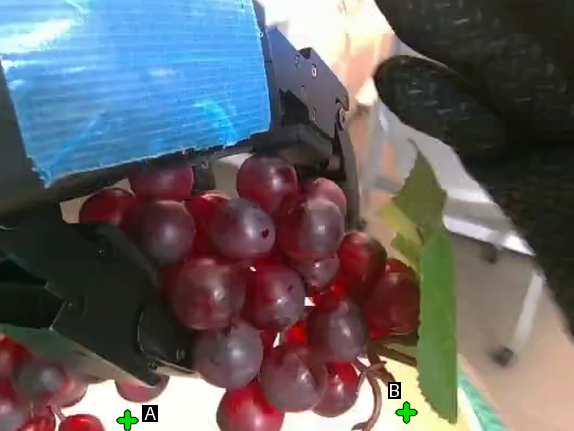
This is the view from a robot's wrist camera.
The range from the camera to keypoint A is 269 millimeters.
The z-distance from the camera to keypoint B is 286 millimeters.
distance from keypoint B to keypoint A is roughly 186 millimeters
